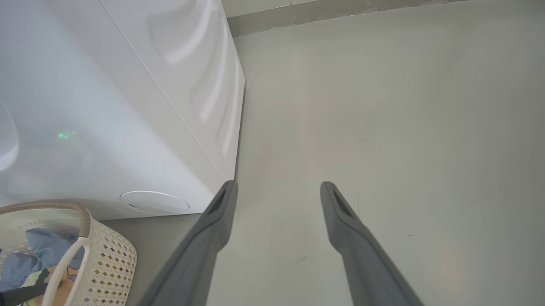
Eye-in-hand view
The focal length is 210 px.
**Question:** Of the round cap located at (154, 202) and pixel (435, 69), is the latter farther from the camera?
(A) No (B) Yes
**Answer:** (B)

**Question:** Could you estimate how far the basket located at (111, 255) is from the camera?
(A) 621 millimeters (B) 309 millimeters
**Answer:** (B)

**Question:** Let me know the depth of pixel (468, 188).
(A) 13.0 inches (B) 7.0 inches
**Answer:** (A)

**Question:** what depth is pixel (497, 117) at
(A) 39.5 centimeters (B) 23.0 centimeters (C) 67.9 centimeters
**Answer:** (A)

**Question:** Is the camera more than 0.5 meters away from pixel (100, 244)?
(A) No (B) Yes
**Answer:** (A)

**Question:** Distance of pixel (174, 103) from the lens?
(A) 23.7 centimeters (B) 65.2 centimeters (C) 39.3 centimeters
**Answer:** (A)

